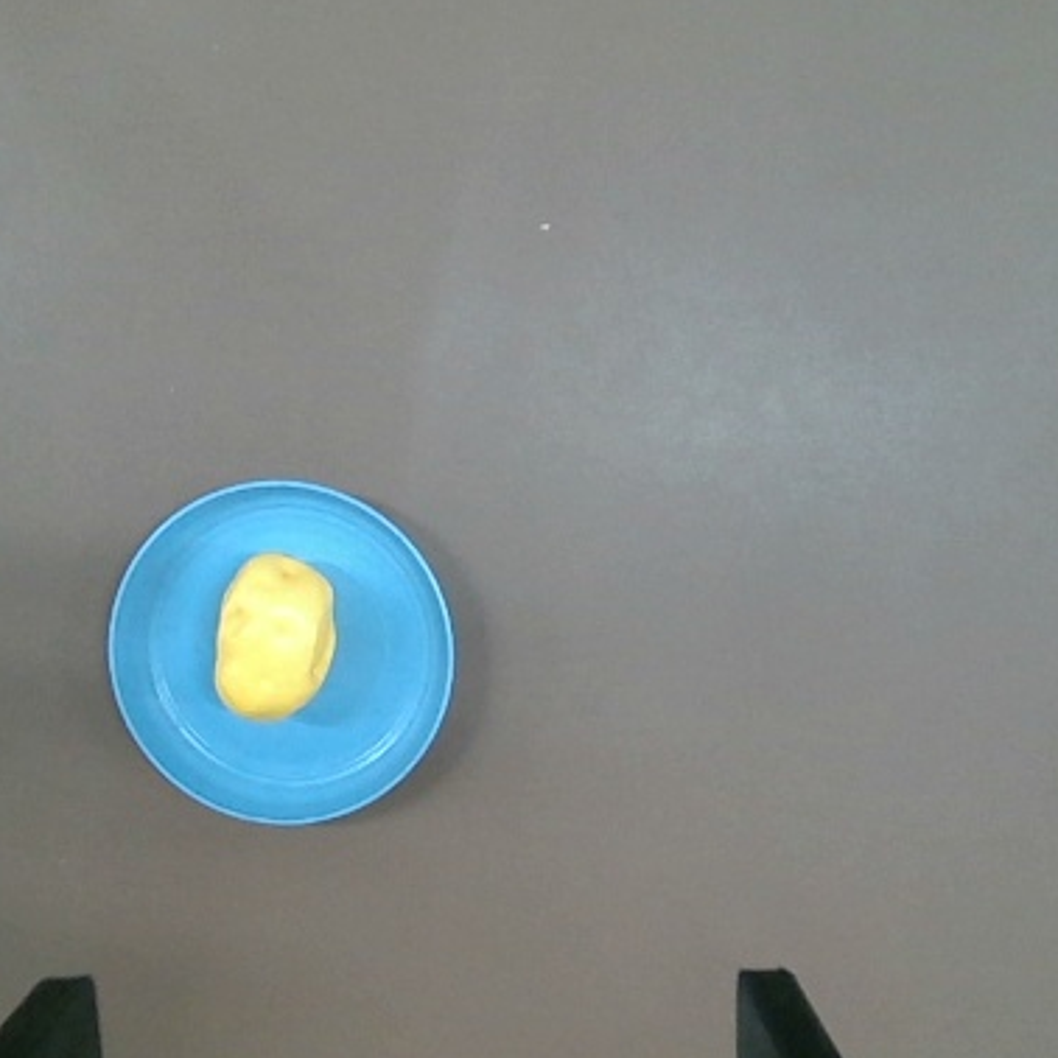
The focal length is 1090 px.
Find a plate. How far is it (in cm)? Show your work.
Pixel: (387, 681)
Opposite edges: (107, 653), (454, 653)
Apparent span = 454 - 107 = 347 px
Real span ~ 19.9 cm
Distance from the camera = focal length * real span / apparent span = 1090 * 19.9 / 347 = 62.5 cm
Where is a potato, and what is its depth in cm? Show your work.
Pixel: (275, 636)
Opposite edges: (277, 552), (277, 720)
Apparent span = 720 - 552 = 168 px
Real span ~ 9.2 cm
Distance from the camera = focal length * real span / apparent span = 1090 * 9.2 / 168 = 59.7 cm
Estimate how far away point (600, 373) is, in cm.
61.3
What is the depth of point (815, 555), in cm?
62.0
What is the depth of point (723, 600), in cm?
62.5
